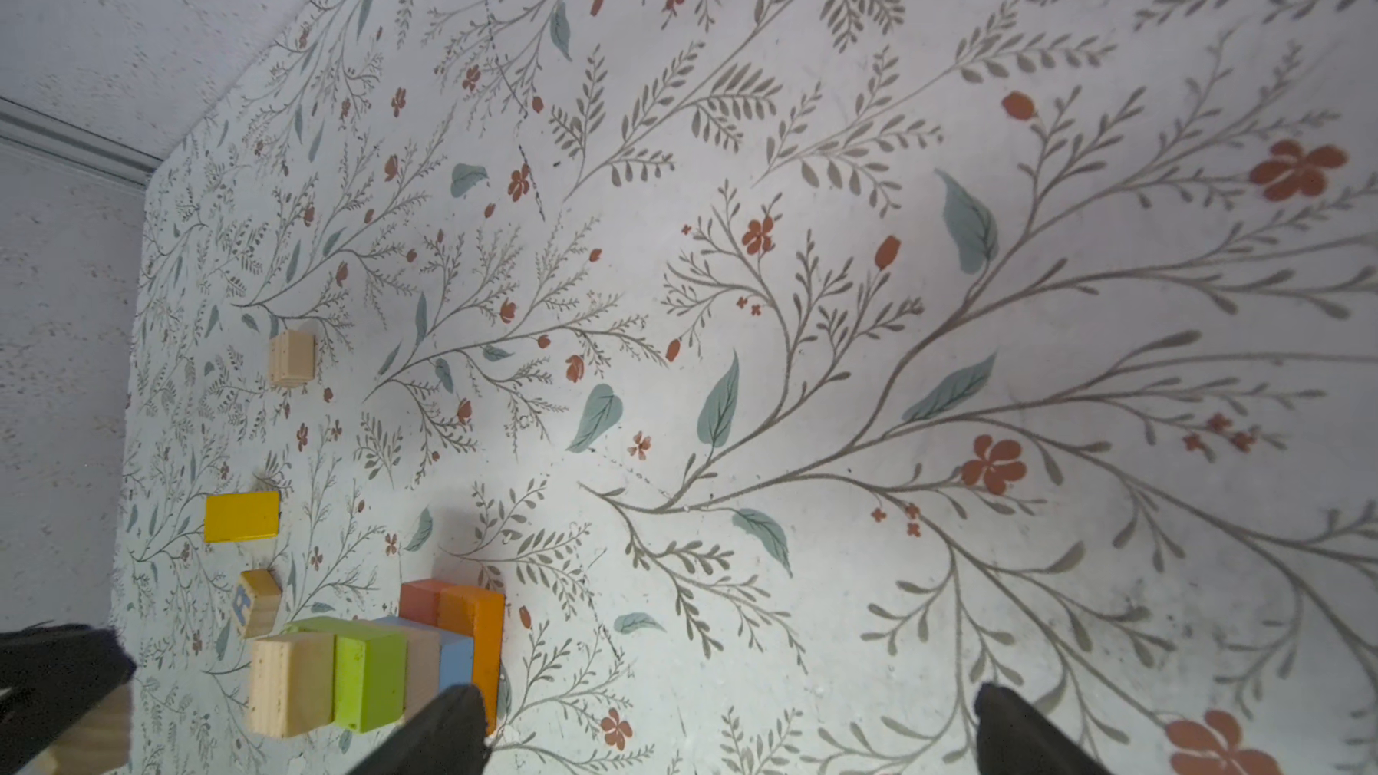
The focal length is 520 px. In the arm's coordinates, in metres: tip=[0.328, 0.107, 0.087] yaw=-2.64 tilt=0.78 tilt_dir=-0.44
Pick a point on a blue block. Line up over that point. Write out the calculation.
Blue block: at (457, 644)
Going straight down, the gripper lands at: (849, 629)
Offset right in the image ≈ -0.160 m
Offset up in the image ≈ -0.018 m
Image right, in the arm's axes = (cos(yaw), sin(yaw)) = (cos(-2.64), sin(-2.64)) = (-0.877, -0.481)
Image up, in the arm's axes = (-sin(yaw), cos(yaw)) = (0.481, -0.877)
Move = offset right * image right + offset up * image up = -0.160 * (-0.877, -0.481) + (-0.018) * (0.481, -0.877) = (0.132, 0.093) m
Goal = tip + move = (0.328, 0.107) + (0.132, 0.093) = (0.460, 0.200) m
Distance to move = sqrt(0.132^2 + 0.093^2) = 0.161 m
Lined up before the move (within 0.02 m)? 0.161 >= 0.02, so no
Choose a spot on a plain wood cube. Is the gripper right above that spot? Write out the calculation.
Plain wood cube: at (294, 347)
Going straight down, the gripper lands at: (849, 629)
Offset right in the image ≈ -0.360 m
Offset up in the image ≈ 0.131 m
Image right, in the arm's axes = (cos(yaw), sin(yaw)) = (cos(-2.64), sin(-2.64)) = (-0.877, -0.481)
Image up, in the arm's axes = (-sin(yaw), cos(yaw)) = (0.481, -0.877)
Move = offset right * image right + offset up * image up = -0.360 * (-0.877, -0.481) + 0.131 * (0.481, -0.877) = (0.379, 0.058) m
Goal = tip + move = (0.328, 0.107) + (0.379, 0.058) = (0.707, 0.165) m
Distance to move = sqrt(0.379^2 + 0.058^2) = 0.383 m
Lined up (within 0.02 m)? 0.383 >= 0.02, so no
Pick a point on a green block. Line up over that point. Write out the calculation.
Green block: at (365, 644)
Going straight down, the gripper lands at: (849, 629)
Offset right in the image ≈ -0.158 m
Offset up in the image ≈ -0.010 m
Image right, in the arm's axes = (cos(yaw), sin(yaw)) = (cos(-2.64), sin(-2.64)) = (-0.877, -0.481)
Image up, in the arm's axes = (-sin(yaw), cos(yaw)) = (0.481, -0.877)
Move = offset right * image right + offset up * image up = -0.158 * (-0.877, -0.481) + (-0.010) * (0.481, -0.877) = (0.134, 0.085) m
Goal = tip + move = (0.328, 0.107) + (0.134, 0.085) = (0.462, 0.192) m
Distance to move = sqrt(0.134^2 + 0.085^2) = 0.159 m
Lined up before the move (within 0.02 m)? 0.159 >= 0.02, so no
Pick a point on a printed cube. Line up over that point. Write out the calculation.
Printed cube: at (258, 594)
Going straight down, the gripper lands at: (849, 629)
Offset right in the image ≈ -0.383 m
Offset up in the image ≈ -0.017 m, after correcting for the viewing angle (in raw pixels, the point is above the landing spot)
Image right, in the arm's axes = (cos(yaw), sin(yaw)) = (cos(-2.64), sin(-2.64)) = (-0.877, -0.481)
Image up, in the arm's axes = (-sin(yaw), cos(yaw)) = (0.481, -0.877)
Move = offset right * image right + offset up * image up = -0.383 * (-0.877, -0.481) + (-0.017) * (0.481, -0.877) = (0.328, 0.199) m
Goal = tip + move = (0.328, 0.107) + (0.328, 0.199) = (0.656, 0.306) m
Distance to move = sqrt(0.328^2 + 0.199^2) = 0.384 m
Lined up before the move (within 0.02 m)? 0.384 >= 0.02, so no
